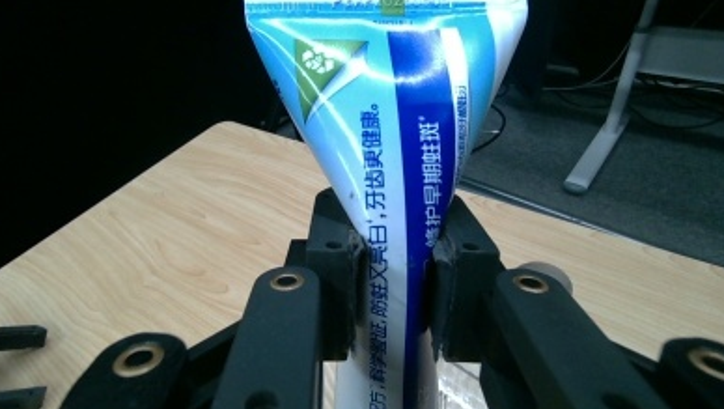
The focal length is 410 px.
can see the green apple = N
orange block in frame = N
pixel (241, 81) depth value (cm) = 127.9
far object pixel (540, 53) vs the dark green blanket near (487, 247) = not in frame
